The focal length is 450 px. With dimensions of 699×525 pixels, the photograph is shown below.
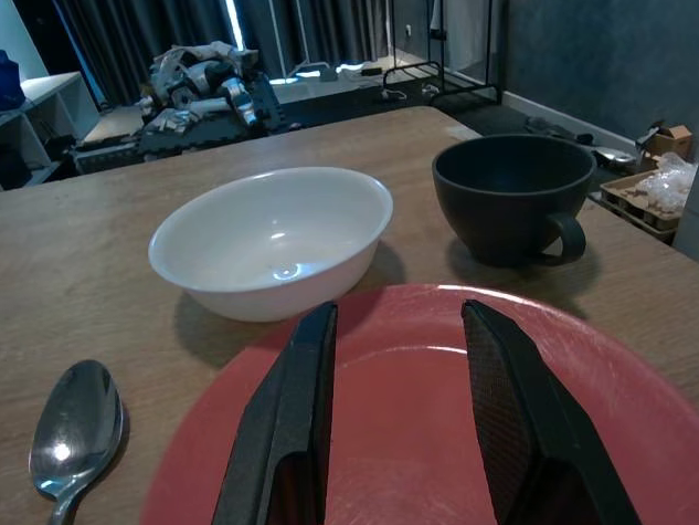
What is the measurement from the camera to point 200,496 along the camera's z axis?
182 millimetres

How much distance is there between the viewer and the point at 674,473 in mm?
164

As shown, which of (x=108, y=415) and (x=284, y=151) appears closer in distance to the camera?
(x=108, y=415)

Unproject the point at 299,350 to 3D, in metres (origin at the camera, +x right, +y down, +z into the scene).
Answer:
(-0.009, 0.016, 0.083)

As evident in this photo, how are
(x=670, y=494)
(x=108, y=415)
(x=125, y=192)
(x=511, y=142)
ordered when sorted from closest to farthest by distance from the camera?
(x=670, y=494) < (x=108, y=415) < (x=511, y=142) < (x=125, y=192)

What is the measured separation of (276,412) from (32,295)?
36.4 centimetres

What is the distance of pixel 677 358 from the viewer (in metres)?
0.217

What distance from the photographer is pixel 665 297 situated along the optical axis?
0.834 feet

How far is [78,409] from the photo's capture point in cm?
22.4

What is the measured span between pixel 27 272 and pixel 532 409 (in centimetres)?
43.1

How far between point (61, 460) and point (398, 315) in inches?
6.93

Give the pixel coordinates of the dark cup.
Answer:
(514, 197)

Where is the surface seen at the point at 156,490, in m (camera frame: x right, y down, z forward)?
(-0.077, 0.091, 0.180)

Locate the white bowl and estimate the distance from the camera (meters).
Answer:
(273, 234), 0.344 meters

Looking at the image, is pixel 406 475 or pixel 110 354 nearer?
pixel 406 475

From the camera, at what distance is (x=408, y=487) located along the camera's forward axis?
181 millimetres

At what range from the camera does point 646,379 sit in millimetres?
190

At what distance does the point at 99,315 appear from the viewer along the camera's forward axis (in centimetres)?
31.6

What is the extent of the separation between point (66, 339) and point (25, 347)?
0.088 feet
